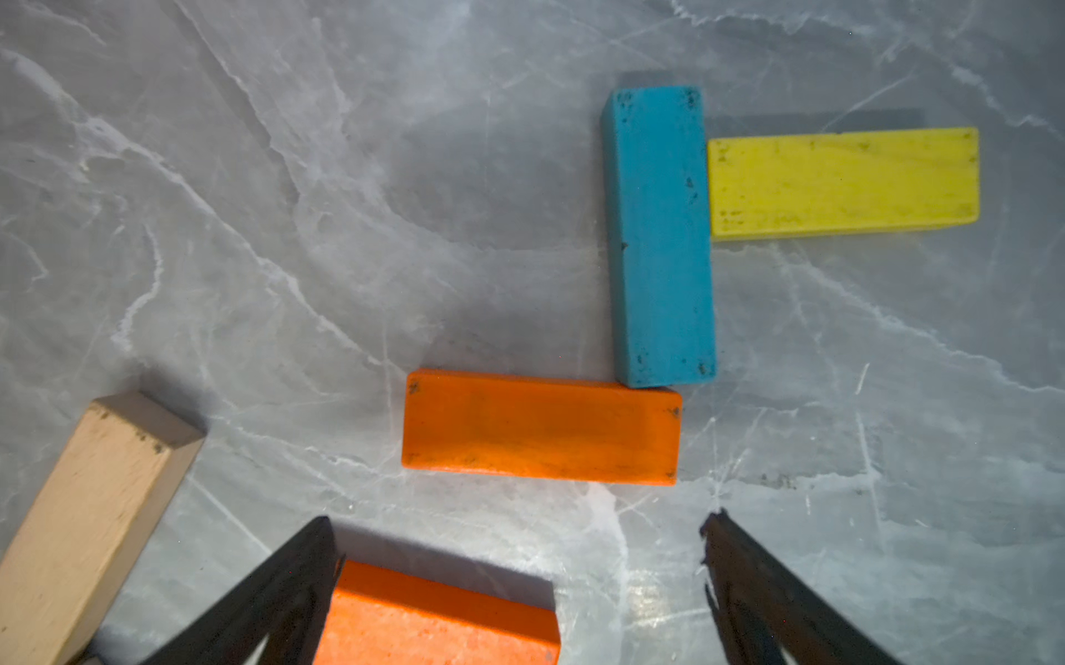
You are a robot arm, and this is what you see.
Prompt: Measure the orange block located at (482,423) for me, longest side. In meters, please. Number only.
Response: 0.090

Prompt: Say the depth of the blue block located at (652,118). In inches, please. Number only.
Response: 4.8

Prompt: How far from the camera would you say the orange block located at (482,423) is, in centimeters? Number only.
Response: 12.2

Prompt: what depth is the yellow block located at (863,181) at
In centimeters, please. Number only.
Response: 12.2

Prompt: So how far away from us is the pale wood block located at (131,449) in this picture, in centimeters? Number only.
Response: 11.8

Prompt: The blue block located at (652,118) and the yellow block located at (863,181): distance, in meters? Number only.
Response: 0.072

